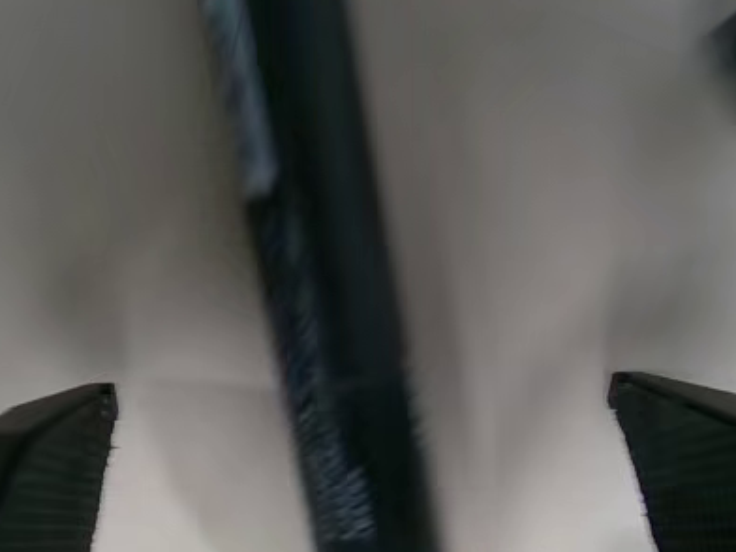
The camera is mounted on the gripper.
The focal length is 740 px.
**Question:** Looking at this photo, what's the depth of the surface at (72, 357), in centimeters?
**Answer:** 9.9 cm

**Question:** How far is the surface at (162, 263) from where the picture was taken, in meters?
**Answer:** 0.098 m

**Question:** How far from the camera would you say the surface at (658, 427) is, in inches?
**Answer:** 3.5 in

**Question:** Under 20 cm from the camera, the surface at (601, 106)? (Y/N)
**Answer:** Y

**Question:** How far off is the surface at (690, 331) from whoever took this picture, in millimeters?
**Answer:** 102 mm

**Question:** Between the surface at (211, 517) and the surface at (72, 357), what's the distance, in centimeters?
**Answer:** 3.0 cm

